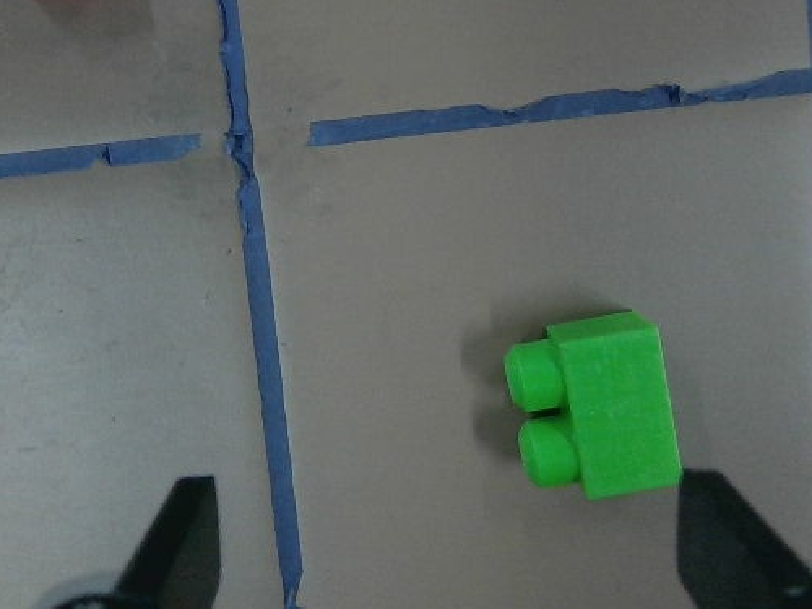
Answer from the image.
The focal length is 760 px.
Quick sanity check: is the block near x=591, y=390 closer than 4 in to the end effector tips?
Answer: No
